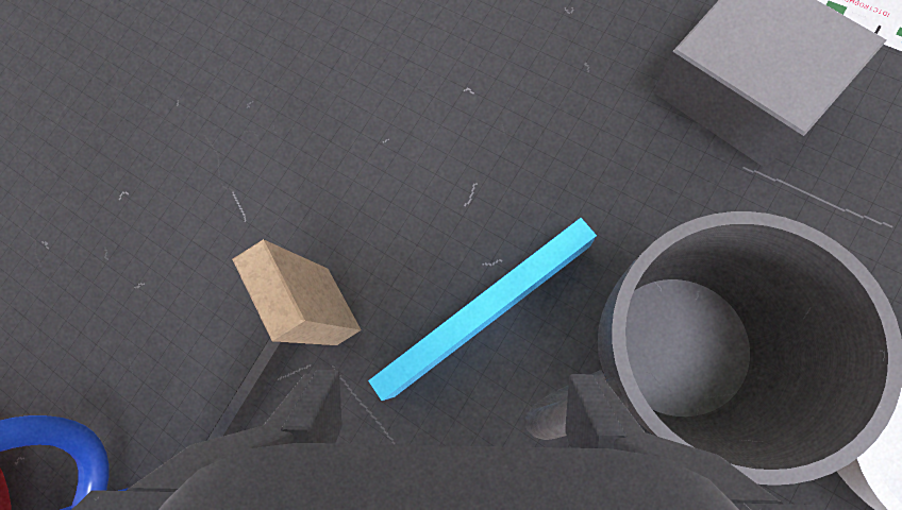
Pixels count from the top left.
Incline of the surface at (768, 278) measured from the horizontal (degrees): 85
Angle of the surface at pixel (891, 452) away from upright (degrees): 90
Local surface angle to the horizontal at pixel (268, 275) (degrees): 0
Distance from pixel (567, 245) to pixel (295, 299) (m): 0.10
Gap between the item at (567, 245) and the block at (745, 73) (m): 0.07
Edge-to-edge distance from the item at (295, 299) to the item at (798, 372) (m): 0.08
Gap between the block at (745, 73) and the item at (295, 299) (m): 0.17
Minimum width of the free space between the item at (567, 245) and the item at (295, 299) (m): 0.02
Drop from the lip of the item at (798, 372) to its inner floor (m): 0.07
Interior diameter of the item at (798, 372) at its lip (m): 0.06
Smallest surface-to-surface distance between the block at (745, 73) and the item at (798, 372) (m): 0.05
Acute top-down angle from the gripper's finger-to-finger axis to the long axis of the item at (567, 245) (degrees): 38
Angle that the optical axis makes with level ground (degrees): 76
